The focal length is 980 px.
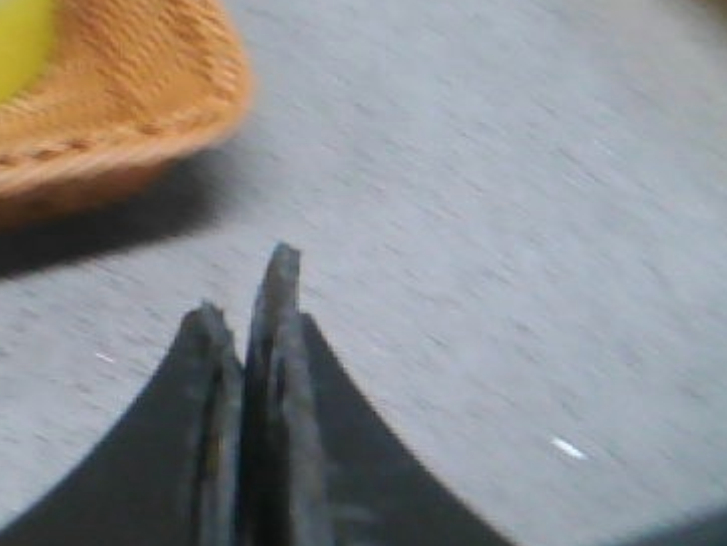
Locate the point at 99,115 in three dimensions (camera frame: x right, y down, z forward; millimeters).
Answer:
(-110, -65, 398)

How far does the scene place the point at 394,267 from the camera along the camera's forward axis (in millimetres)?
386

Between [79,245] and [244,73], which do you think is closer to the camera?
[244,73]

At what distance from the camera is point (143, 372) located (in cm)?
34.2

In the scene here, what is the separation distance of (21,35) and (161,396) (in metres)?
0.325

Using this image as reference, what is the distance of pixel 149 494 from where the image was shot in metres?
0.073

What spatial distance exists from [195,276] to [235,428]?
27.7 cm

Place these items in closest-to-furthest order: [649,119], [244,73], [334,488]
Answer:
[334,488] → [244,73] → [649,119]

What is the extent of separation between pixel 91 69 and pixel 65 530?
0.376m

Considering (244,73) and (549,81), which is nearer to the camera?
(244,73)

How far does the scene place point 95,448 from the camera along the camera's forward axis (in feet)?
0.268

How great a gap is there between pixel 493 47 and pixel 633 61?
0.220ft

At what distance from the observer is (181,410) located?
0.088 metres

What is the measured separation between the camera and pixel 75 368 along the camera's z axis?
0.338 meters

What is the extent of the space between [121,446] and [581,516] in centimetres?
27.4

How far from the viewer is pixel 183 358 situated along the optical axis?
9.9 centimetres

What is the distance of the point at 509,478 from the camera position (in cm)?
33.8

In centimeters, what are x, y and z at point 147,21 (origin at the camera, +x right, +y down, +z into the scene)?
(-8.9, -10.4, 39.3)

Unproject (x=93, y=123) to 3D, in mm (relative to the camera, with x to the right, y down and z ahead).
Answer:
(-111, -61, 395)

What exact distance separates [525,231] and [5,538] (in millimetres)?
353

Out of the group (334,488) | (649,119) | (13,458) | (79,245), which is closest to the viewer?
(334,488)

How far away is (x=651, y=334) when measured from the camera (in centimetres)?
38.3
